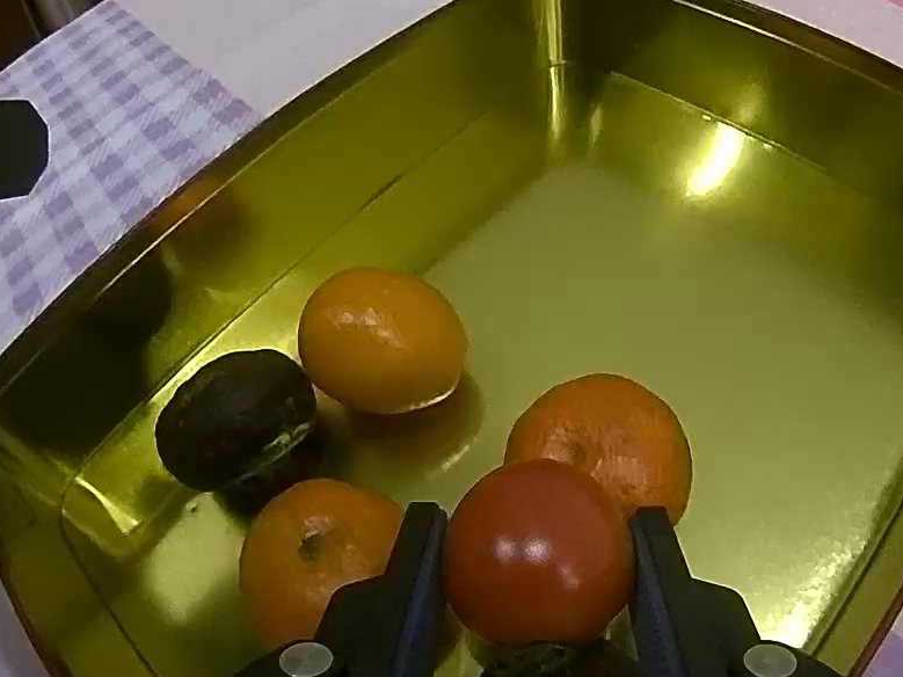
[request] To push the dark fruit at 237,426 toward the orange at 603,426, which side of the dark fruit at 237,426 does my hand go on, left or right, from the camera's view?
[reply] left
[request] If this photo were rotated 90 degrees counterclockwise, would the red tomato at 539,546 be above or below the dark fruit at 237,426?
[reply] above
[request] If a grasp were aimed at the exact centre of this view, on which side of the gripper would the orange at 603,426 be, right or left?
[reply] right
